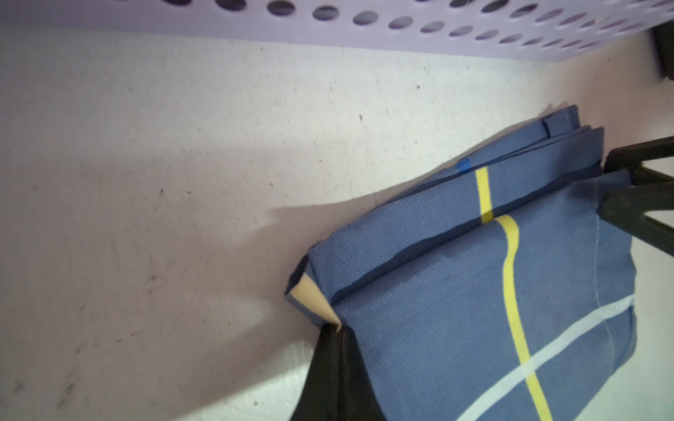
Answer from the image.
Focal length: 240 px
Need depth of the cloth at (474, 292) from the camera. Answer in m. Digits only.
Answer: 0.121
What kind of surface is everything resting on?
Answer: A white, slightly marked surface
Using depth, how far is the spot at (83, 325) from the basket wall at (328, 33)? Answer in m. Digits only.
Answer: 0.131
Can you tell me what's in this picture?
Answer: A folded blue cloth with yellow and white stripes lies on a white surface between dark gripper fingers, with part of a purple perforated basket at the top.
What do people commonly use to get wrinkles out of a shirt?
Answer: An iron
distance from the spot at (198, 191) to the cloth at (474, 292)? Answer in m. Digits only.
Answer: 0.135
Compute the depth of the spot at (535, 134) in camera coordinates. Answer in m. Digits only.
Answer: 0.139
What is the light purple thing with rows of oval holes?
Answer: A plastic basket
